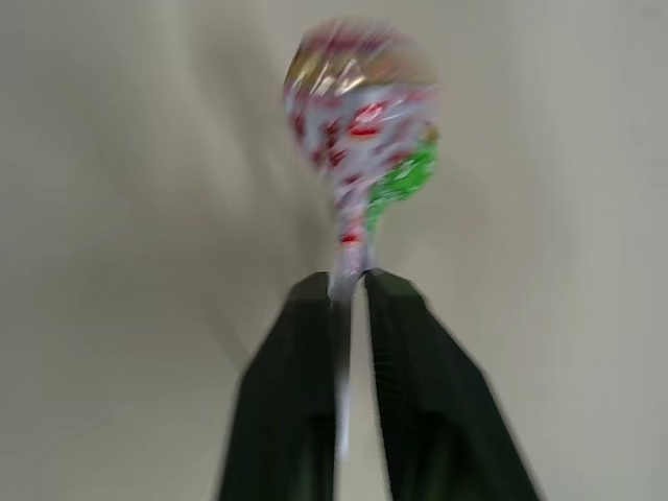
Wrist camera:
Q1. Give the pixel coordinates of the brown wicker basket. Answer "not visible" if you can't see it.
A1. not visible

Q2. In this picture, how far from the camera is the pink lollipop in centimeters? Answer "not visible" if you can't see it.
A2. I'd estimate 8.6cm.

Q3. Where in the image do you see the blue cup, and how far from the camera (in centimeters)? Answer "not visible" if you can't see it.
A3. not visible

